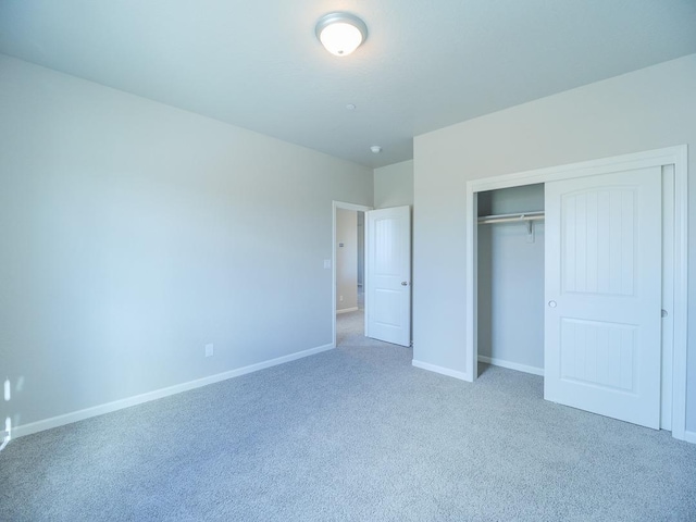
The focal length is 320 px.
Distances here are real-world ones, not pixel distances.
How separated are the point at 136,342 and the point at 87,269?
29.6 inches

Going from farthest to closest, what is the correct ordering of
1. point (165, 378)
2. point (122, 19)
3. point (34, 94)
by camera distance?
point (165, 378) → point (34, 94) → point (122, 19)

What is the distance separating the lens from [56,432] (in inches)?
95.1

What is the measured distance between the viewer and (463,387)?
3.22m

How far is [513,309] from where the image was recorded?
372 cm

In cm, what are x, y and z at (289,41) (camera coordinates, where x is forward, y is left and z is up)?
(212, 39, 147)

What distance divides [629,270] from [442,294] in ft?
5.29

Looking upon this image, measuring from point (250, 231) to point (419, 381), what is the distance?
8.31ft

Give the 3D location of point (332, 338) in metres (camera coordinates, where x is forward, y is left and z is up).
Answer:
(4.58, 0.23, -1.13)

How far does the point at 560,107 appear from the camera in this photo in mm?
2764

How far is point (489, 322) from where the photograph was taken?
3.93m

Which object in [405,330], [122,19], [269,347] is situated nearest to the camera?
[122,19]

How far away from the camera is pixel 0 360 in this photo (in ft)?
7.54

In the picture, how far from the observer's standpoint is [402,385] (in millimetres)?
3289

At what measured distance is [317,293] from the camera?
440 centimetres

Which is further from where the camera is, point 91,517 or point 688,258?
point 688,258

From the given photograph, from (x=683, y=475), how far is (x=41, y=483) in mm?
3862

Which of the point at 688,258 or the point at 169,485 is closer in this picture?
the point at 169,485

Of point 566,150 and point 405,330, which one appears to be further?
point 405,330

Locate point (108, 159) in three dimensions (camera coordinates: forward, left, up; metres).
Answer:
(2.73, 2.07, 0.88)

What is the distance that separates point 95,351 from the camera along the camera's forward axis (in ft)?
8.70

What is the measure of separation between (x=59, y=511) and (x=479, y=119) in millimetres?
4314

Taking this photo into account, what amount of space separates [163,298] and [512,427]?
3.25 meters
